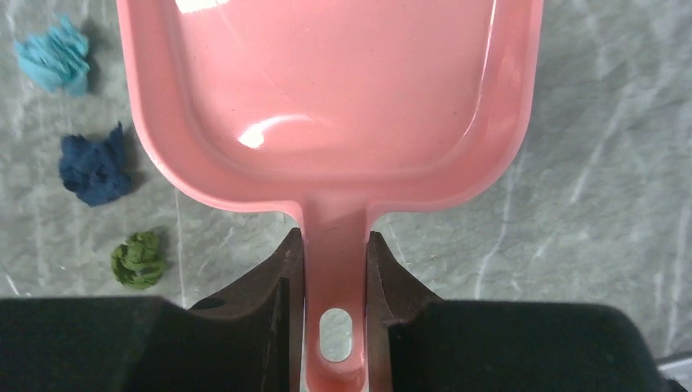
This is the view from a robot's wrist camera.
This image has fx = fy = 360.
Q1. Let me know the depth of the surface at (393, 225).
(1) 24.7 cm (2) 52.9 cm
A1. (1)

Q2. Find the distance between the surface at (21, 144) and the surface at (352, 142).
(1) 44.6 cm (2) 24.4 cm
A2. (2)

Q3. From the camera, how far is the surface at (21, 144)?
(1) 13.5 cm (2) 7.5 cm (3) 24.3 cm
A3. (3)

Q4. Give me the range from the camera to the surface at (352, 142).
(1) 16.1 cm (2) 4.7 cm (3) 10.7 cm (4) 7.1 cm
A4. (1)

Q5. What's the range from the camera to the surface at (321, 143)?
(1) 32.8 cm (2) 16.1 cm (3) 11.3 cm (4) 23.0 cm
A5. (2)

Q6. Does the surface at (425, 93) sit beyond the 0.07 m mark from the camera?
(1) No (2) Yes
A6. (2)

